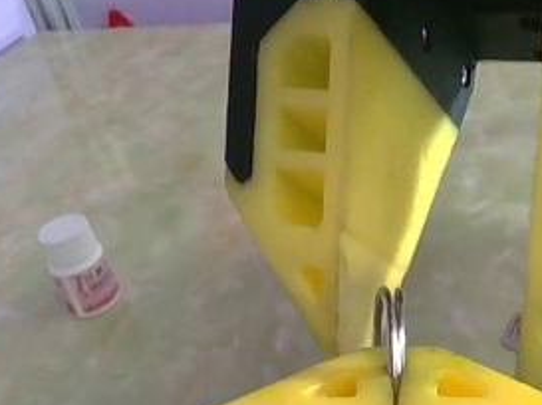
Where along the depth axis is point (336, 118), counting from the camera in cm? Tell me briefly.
Close to 13.3 centimeters.
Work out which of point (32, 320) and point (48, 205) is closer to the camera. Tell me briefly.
The nearer one is point (32, 320).
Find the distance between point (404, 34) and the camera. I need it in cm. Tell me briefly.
Looks like 14.6 centimeters.
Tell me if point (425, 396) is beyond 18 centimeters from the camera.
No.
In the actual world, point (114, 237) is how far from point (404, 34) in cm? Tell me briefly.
Roughly 38.6 centimeters.
